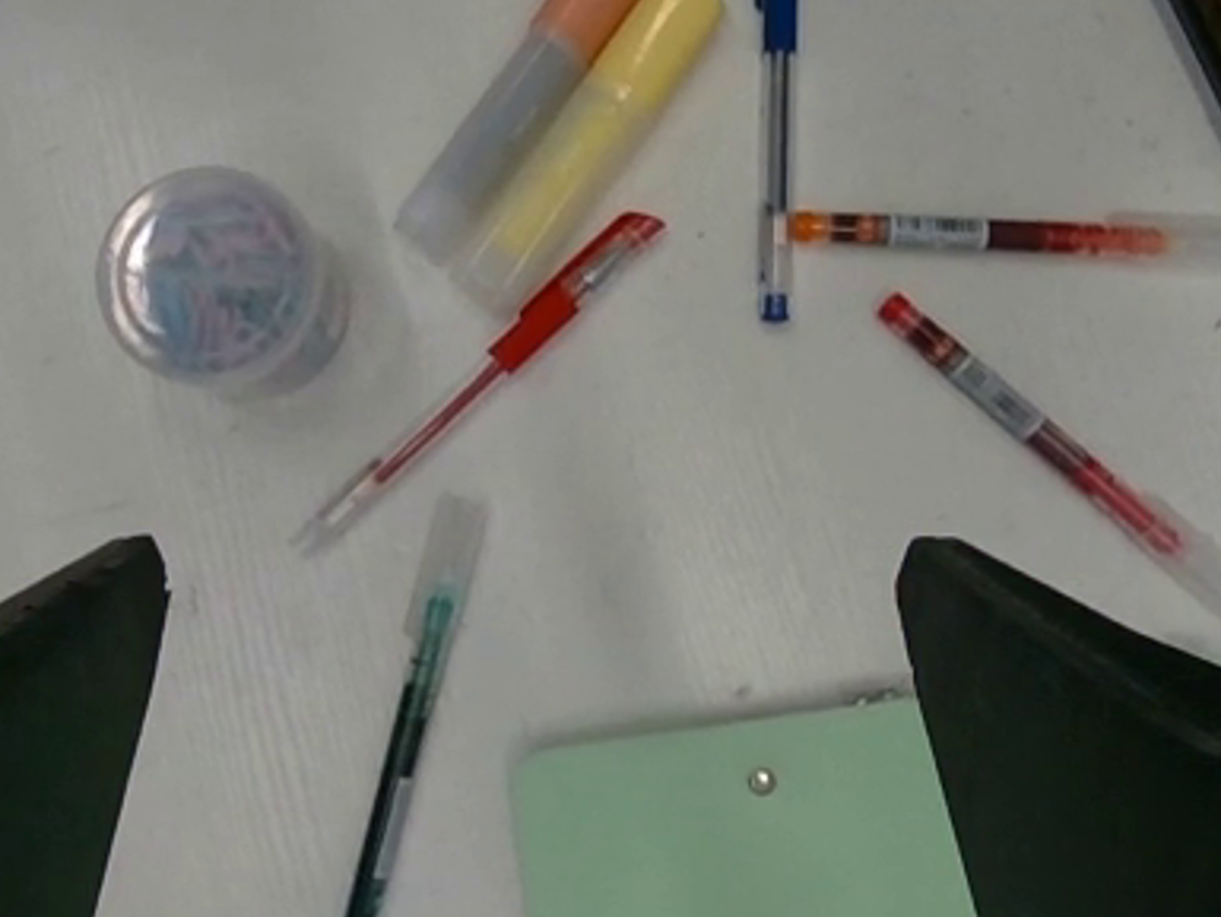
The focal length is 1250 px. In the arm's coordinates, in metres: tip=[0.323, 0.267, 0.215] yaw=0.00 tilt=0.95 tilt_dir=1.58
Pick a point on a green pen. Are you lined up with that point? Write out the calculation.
Green pen: at (407, 772)
Spot straight below the gripper: (539, 535)
Error right in the image ~ -0.039 m
Error up in the image ~ -0.069 m
Image right, in the arm's axes = (cos(yaw), sin(yaw)) = (cos(0.00), sin(0.00)) = (1.000, 0.000)
Image up, in the arm's axes = (-sin(yaw), cos(yaw)) = (0.000, 1.000)
Move = error right * image right + error up * image up = -0.039 * (1.000, 0.000) + (-0.069) * (0.000, 1.000) = (-0.039, -0.069) m
New position = tip + move = (0.323, 0.267) + (-0.039, -0.069) = (0.284, 0.198) m
Distance to move = sqrt((-0.039)**2 + (-0.069)**2) = 0.079 m
Lined up (within 0.02 m)? 0.079 >= 0.02, so no
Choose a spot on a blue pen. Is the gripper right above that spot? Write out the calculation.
Blue pen: at (775, 84)
Spot straight below the gripper: (539, 535)
Error right in the image ~ 0.074 m
Error up in the image ~ 0.137 m
Image right, in the arm's axes = (cos(yaw), sin(yaw)) = (cos(0.00), sin(0.00)) = (1.000, 0.000)
Image up, in the arm's axes = (-sin(yaw), cos(yaw)) = (0.000, 1.000)
Move = error right * image right + error up * image up = 0.074 * (1.000, 0.000) + 0.137 * (0.000, 1.000) = (0.074, 0.137) m
New position = tip + move = (0.323, 0.267) + (0.074, 0.137) = (0.397, 0.404) m
Distance to move = sqrt(0.074**2 + 0.137**2) = 0.156 m
Lined up (within 0.02 m)? 0.156 >= 0.02, so no
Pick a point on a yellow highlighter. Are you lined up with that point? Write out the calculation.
Yellow highlighter: at (600, 131)
Spot straight below the gripper: (539, 535)
Error right in the image ~ 0.020 m
Error up in the image ~ 0.120 m
Image right, in the arm's axes = (cos(yaw), sin(yaw)) = (cos(0.00), sin(0.00)) = (1.000, 0.000)
Image up, in the arm's axes = (-sin(yaw), cos(yaw)) = (0.000, 1.000)
Move = error right * image right + error up * image up = 0.020 * (1.000, 0.000) + 0.120 * (0.000, 1.000) = (0.020, 0.120) m
New position = tip + move = (0.323, 0.267) + (0.020, 0.120) = (0.343, 0.387) m
Distance to move = sqrt(0.020**2 + 0.120**2) = 0.122 m
Lined up (within 0.02 m)? 0.122 >= 0.02, so no
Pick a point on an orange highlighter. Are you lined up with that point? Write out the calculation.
Orange highlighter: at (531, 84)
Spot straight below the gripper: (539, 535)
Error right in the image ~ -0.001 m
Error up in the image ~ 0.135 m
Image right, in the arm's axes = (cos(yaw), sin(yaw)) = (cos(0.00), sin(0.00)) = (1.000, 0.000)
Image up, in the arm's axes = (-sin(yaw), cos(yaw)) = (0.000, 1.000)
Move = error right * image right + error up * image up = -0.001 * (1.000, 0.000) + 0.135 * (0.000, 1.000) = (-0.001, 0.135) m
New position = tip + move = (0.323, 0.267) + (-0.001, 0.135) = (0.322, 0.402) m
Distance to move = sqrt((-0.001)**2 + 0.135**2) = 0.135 m
Lined up (within 0.02 m)? 0.135 >= 0.02, so no
